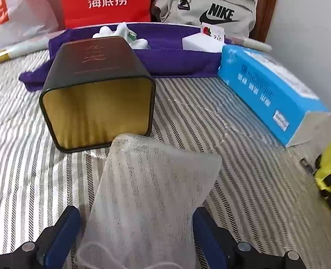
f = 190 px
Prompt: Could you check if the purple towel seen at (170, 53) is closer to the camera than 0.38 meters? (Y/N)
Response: Y.

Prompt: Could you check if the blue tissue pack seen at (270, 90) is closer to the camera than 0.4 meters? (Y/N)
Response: Y.

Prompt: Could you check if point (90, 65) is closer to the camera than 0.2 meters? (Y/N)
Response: Y.

